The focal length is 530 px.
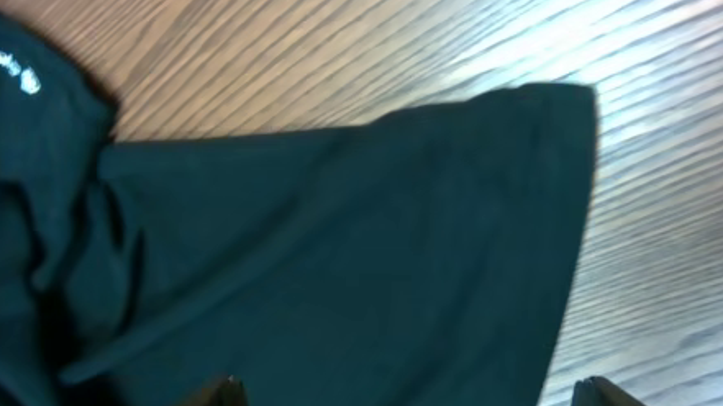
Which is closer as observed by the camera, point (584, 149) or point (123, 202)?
point (584, 149)

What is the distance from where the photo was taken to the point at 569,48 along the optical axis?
0.238 m

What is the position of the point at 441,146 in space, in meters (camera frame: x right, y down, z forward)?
(0.042, -0.029, 0.273)

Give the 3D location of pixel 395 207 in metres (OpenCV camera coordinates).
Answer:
(0.019, 0.002, 0.290)

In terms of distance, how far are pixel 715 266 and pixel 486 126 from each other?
12.2 cm

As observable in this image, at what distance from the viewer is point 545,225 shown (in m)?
0.254

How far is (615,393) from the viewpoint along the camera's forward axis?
0.258 ft

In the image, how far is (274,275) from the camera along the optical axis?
335 millimetres

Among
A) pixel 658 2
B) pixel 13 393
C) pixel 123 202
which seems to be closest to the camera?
pixel 658 2

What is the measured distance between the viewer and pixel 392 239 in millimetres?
294

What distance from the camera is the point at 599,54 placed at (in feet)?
0.763

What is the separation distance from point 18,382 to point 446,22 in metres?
0.398

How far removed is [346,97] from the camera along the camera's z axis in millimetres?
295

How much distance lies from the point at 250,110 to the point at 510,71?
0.517ft

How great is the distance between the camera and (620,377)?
24.9 cm

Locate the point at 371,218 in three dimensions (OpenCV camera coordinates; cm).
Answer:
(0.6, 0.9, 29.8)

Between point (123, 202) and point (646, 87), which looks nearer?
point (646, 87)

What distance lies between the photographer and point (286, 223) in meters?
0.322

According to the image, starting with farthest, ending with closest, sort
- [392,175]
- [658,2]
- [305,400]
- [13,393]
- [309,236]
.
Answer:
[13,393], [305,400], [309,236], [392,175], [658,2]

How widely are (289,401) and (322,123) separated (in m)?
0.180

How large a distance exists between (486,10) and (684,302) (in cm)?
16.6

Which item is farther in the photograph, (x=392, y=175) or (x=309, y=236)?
(x=309, y=236)

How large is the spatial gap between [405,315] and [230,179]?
13.8cm
